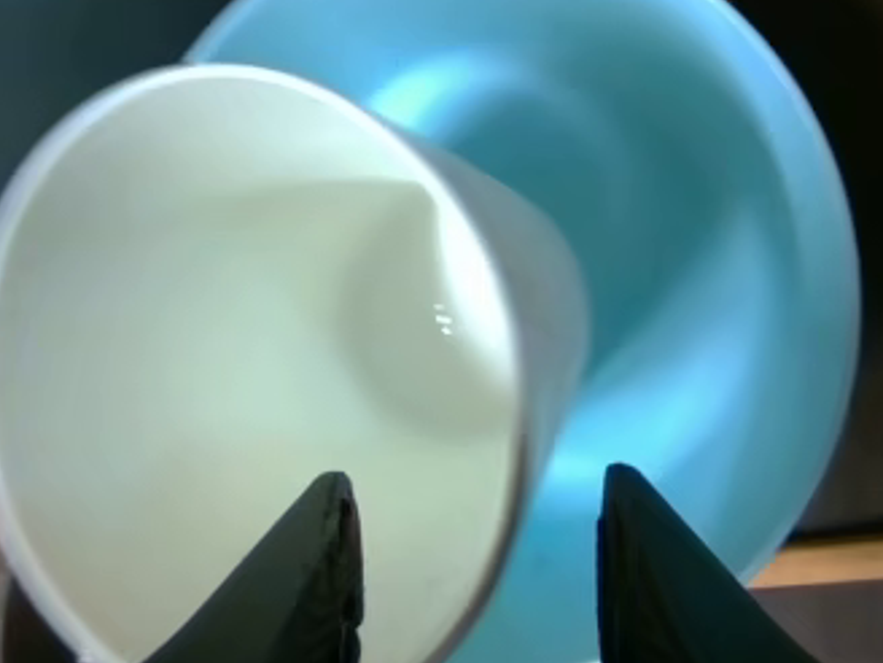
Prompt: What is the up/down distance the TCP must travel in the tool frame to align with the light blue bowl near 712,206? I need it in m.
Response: 0.009 meters up

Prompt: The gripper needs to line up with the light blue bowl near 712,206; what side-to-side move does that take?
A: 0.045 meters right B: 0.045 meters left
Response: A

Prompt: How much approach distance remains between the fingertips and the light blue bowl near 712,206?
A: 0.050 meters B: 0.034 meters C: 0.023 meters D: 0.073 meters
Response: D

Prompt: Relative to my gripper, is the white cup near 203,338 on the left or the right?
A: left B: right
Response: A

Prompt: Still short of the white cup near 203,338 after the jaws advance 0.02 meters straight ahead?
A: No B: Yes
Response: B

